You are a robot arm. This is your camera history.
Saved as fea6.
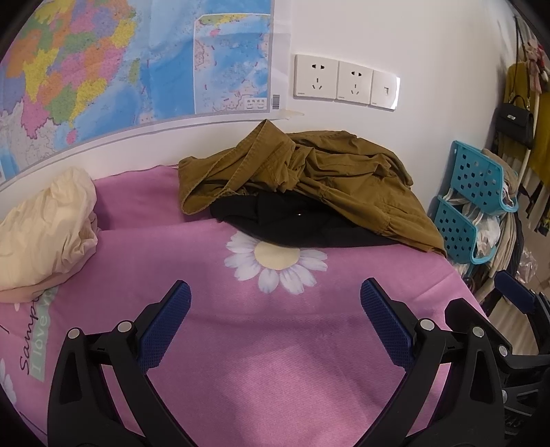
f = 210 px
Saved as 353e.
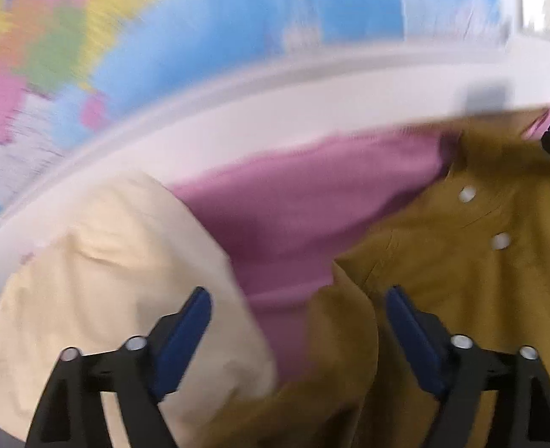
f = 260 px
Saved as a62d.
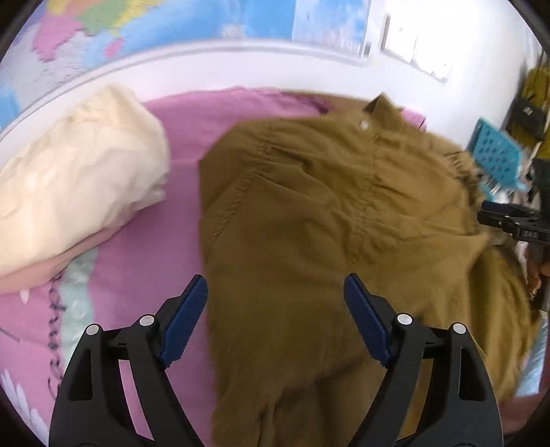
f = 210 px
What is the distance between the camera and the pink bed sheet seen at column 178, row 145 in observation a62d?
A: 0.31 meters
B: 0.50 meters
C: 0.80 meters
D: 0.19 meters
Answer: A
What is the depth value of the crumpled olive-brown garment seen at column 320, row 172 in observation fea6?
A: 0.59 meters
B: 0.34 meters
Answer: B
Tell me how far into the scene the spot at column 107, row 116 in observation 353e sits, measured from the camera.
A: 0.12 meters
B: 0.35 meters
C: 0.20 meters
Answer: C
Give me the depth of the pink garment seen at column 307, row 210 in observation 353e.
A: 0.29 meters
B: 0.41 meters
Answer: A
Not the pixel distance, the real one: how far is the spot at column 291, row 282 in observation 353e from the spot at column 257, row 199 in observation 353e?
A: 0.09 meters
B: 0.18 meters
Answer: A
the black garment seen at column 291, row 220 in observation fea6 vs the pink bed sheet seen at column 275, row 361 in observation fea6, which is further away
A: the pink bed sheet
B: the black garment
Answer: B
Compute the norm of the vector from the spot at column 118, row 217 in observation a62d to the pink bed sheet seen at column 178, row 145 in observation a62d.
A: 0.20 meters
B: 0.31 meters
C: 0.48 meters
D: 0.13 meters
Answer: A
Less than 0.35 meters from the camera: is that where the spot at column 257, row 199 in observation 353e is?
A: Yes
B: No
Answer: A
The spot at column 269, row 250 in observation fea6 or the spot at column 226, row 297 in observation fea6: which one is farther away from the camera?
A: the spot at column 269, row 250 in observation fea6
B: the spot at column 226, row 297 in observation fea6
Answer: A
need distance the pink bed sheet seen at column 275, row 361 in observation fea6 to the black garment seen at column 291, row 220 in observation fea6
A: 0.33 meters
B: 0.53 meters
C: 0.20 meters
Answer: C
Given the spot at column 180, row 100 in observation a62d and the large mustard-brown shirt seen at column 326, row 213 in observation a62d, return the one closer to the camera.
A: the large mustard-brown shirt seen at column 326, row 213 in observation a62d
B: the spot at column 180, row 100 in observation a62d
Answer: A
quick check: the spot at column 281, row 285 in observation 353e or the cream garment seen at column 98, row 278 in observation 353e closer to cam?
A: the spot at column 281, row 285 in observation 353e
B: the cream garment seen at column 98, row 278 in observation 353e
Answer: B
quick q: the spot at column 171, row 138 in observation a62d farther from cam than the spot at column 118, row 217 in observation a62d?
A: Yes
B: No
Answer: A
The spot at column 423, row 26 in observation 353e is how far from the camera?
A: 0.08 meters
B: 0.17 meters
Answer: B
